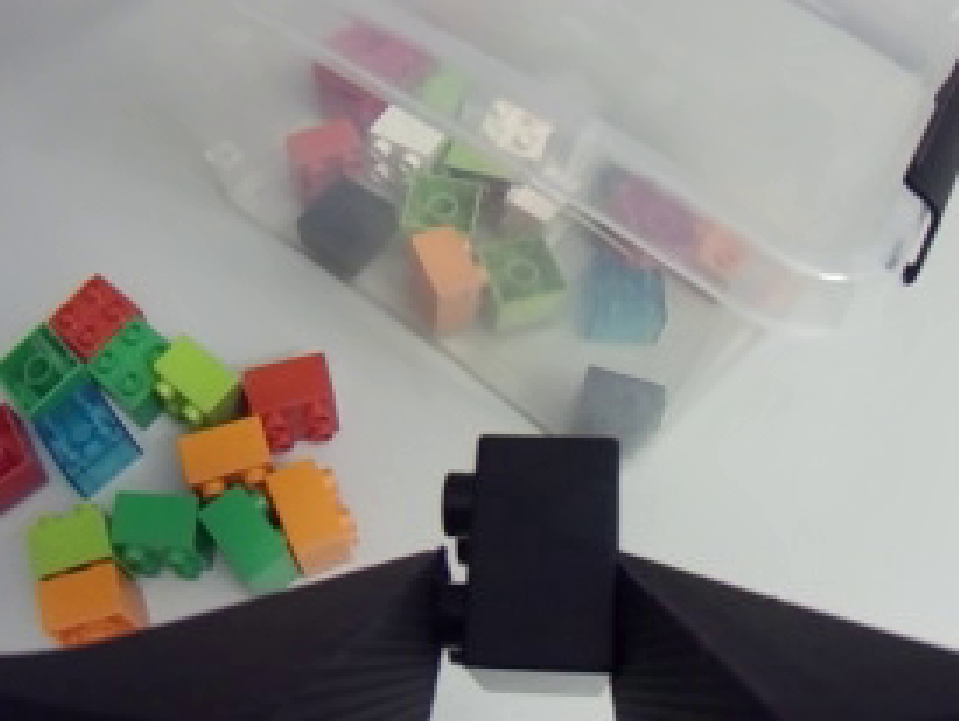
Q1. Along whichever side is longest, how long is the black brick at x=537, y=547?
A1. 30 mm.

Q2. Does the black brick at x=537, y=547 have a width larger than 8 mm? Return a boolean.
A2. True

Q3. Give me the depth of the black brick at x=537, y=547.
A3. 97 mm.

